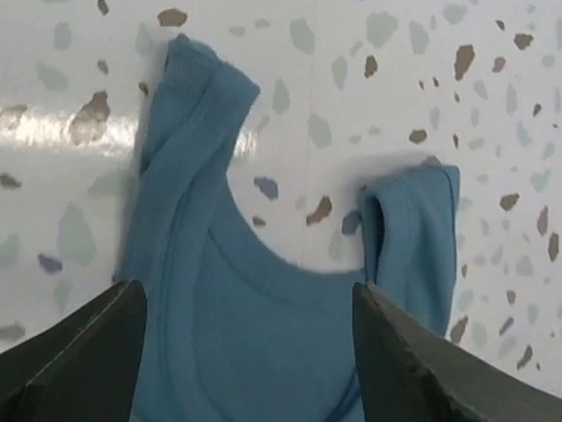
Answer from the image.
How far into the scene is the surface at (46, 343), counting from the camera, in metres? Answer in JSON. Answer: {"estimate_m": 0.099}
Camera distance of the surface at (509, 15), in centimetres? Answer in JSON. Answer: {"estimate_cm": 37.4}
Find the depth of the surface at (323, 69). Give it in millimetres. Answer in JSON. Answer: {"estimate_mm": 305}
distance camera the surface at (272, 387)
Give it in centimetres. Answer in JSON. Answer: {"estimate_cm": 30.2}
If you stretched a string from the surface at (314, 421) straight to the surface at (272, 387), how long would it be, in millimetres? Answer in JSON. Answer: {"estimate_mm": 35}
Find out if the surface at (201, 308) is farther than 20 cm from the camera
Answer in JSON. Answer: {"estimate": true}
